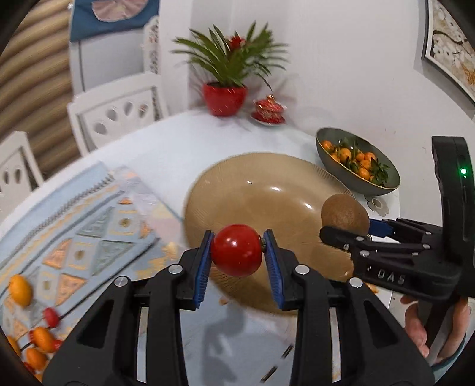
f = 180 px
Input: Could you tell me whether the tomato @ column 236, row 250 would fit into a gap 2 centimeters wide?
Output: No
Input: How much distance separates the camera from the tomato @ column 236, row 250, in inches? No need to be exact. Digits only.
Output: 4
